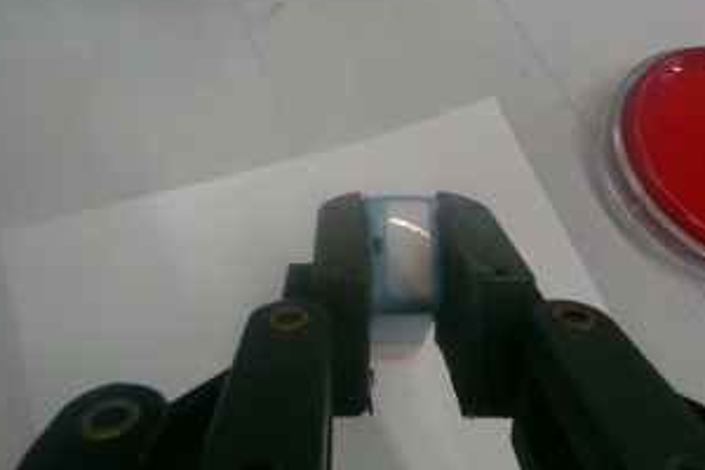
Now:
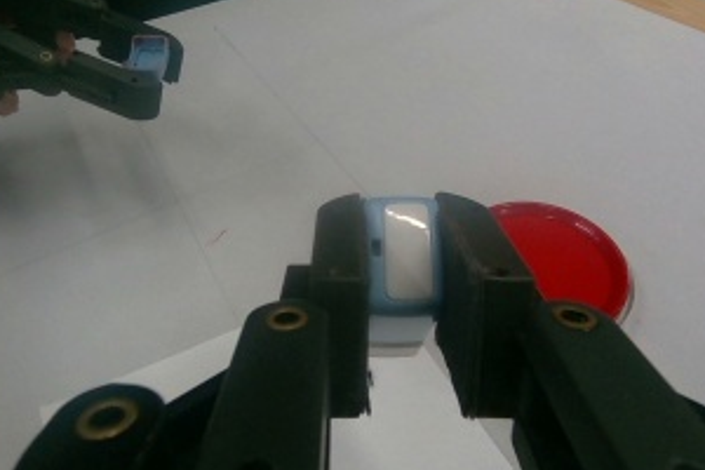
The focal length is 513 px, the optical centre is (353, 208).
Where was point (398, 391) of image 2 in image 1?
hidden
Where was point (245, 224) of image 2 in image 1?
out of view
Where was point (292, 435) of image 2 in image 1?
on the gripper
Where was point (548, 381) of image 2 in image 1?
on the gripper
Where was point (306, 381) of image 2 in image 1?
on the gripper
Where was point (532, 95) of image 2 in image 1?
out of view
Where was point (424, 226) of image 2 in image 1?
moved
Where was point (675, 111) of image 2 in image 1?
out of view
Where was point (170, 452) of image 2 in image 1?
on the gripper
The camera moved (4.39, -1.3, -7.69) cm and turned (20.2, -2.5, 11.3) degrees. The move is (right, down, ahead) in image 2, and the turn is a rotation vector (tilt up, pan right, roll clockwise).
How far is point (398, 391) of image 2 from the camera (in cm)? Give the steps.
Match in image 1: hidden, so can't triangulate
Estimated depth ≈ 20.2 cm
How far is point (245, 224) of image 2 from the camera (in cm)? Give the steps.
Match in image 1: out of view, so can't triangulate
Estimated depth ≈ 27.4 cm
